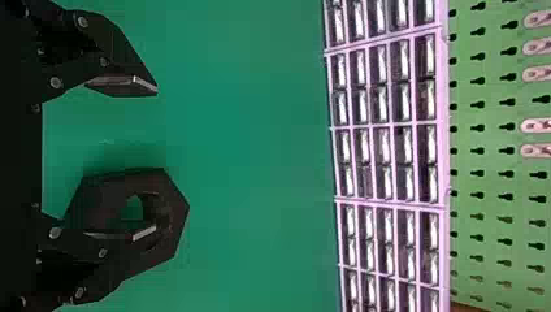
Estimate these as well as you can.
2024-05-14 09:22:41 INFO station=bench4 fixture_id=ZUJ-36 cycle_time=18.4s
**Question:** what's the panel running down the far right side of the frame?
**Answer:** a green pegboard

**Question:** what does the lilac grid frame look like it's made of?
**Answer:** The lilac grid frame looks like it's made of plastic.

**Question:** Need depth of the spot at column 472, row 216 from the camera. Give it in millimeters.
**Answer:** 630 millimeters.

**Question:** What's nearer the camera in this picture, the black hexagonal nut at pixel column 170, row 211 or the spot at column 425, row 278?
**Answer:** The black hexagonal nut at pixel column 170, row 211.

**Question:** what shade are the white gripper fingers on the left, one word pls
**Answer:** Black

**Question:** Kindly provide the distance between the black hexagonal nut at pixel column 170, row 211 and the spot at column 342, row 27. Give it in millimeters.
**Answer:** 513 millimeters.

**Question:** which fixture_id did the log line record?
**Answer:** The log line recorded fixture_id ZUJ-36.

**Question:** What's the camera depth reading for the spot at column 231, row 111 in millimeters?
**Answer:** 389 millimeters.

